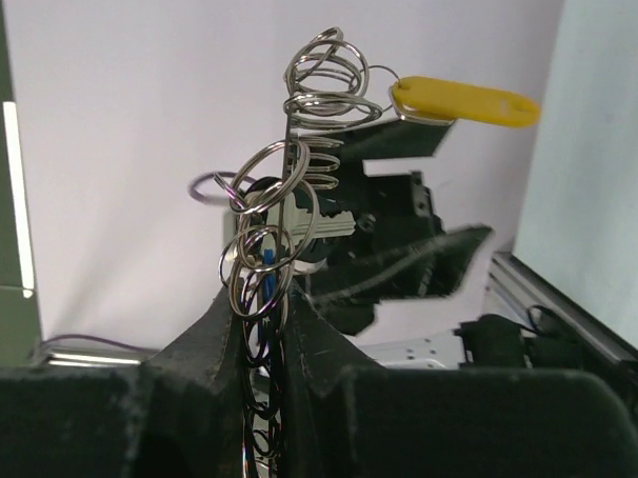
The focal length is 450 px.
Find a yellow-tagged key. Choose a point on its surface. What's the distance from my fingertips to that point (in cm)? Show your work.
Where the fingertips would meet: at (265, 279), depth ≈ 14.9 cm
Yellow-tagged key: at (438, 98), depth ≈ 26.5 cm
Ahead = object depth − fingertip depth = 26.5 − 14.9 = 11.6 cm
Right of the fingertips ≈ 10.1 cm
Down from the fingertips ≈ -9.3 cm
Distance = √(ahead² + right² + down²) = √(11.6² + 10.1² + (-9.3)²) = 18.0 cm
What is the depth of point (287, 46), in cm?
78.9
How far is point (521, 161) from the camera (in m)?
0.806
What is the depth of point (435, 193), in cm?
83.9
